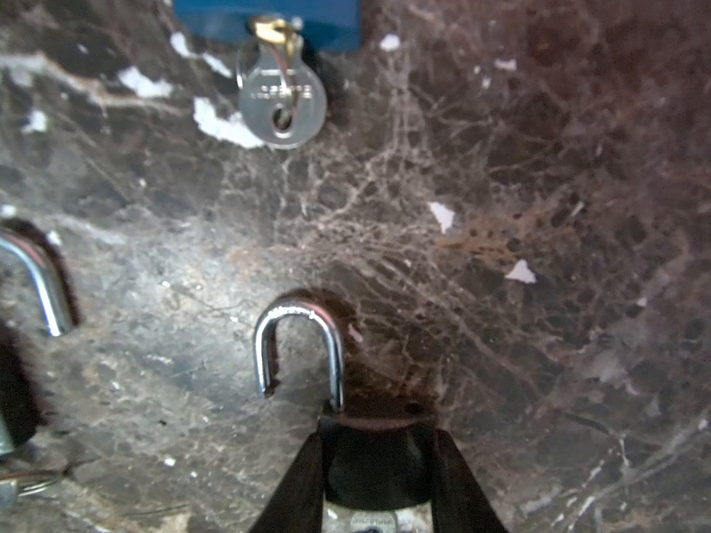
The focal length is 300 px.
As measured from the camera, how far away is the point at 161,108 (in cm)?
7.8

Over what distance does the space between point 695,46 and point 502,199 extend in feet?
0.185

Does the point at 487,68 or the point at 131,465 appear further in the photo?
the point at 131,465

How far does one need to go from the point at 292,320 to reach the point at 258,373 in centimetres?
1.8

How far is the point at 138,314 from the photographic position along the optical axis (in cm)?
8.9

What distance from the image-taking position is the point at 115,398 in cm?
9.5

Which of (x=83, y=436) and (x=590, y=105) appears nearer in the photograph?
(x=590, y=105)

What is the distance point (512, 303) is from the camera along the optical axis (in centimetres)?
8.5

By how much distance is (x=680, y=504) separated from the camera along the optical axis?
9.6 centimetres

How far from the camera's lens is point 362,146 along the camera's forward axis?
78mm

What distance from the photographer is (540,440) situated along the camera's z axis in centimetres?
9.3

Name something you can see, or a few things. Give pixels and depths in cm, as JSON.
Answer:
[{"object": "black padlock", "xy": [376, 465], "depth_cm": 8.0}]

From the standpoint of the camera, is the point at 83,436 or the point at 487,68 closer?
the point at 487,68

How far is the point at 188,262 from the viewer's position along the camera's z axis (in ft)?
0.281

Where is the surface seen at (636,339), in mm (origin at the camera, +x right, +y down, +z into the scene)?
(87, 21, 85)

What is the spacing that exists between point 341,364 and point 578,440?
0.083m

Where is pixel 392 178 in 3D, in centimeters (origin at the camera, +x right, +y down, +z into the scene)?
(1.0, -2.1, 7.9)

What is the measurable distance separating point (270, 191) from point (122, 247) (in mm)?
43
